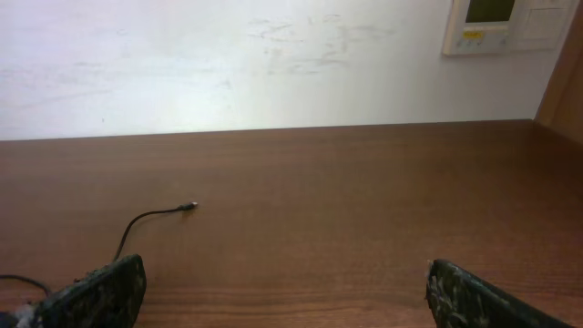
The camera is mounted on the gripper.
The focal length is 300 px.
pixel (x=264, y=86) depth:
58.4 cm.
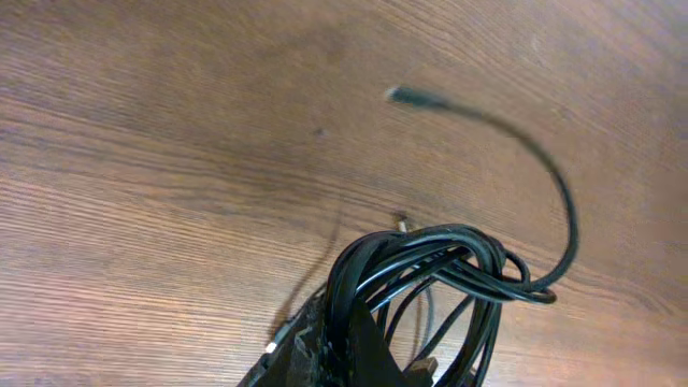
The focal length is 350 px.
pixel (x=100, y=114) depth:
19.0 cm.
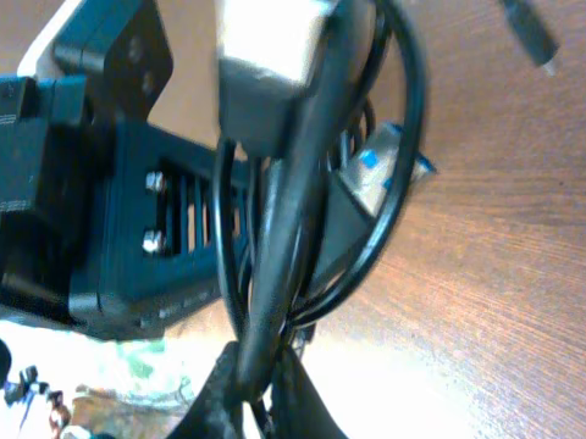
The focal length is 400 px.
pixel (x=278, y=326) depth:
7.8 cm.
